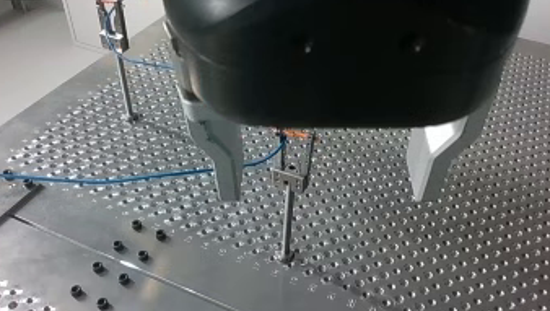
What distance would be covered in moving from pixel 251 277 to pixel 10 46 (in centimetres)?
202.6

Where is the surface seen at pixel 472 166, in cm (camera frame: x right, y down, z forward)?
(25.2, 1.5, 62.5)

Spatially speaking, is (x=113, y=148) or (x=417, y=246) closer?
(x=417, y=246)

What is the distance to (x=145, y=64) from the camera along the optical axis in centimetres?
77.5

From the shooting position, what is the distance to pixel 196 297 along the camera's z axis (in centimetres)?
46.9

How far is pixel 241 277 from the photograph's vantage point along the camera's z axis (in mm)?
488

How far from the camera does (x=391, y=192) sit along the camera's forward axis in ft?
1.917

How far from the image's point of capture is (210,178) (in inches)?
23.26

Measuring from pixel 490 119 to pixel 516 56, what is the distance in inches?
8.41

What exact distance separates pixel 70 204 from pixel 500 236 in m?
0.474

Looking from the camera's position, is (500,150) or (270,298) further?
(500,150)

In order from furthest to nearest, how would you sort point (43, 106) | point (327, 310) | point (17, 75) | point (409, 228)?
point (17, 75), point (43, 106), point (409, 228), point (327, 310)

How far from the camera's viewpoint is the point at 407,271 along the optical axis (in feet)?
1.638

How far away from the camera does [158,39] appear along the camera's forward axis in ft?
2.751

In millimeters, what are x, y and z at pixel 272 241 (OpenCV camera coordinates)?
(-3, 91, 522)

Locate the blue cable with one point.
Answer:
[117, 178]

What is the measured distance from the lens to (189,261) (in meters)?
0.501

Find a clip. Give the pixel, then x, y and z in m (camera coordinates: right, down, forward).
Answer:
[290, 179], at (0.013, 0.021, 0.429)

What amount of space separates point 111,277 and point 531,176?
19.90 inches
